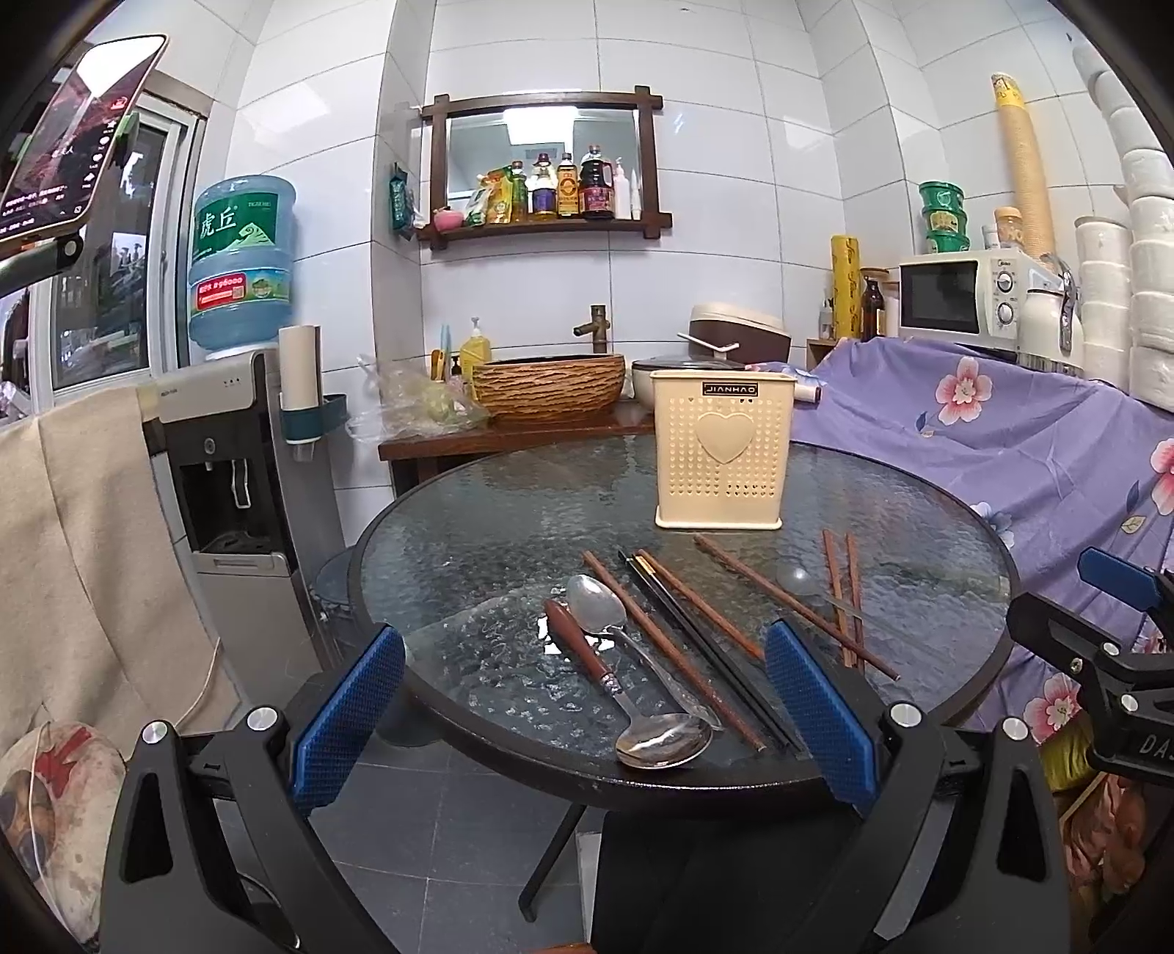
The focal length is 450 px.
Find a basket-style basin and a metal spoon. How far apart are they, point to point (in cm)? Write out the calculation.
Basket-style basin: at (549, 386), depth ≈ 96.9 cm
Metal spoon: at (661, 738), depth ≈ 18.9 cm
Offset across the image ≈ 37.0 cm
Depth offset = 96.9 − 18.9 = 78.0 cm
Distance = √(offset across the image² + depth offset²) = √(37.0² + 78.0²) = 86.3 cm
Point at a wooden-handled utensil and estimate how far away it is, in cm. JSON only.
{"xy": [579, 646], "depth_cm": 27.5}
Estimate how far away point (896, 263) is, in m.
1.040
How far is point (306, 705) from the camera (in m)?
0.069
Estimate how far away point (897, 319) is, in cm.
101.3
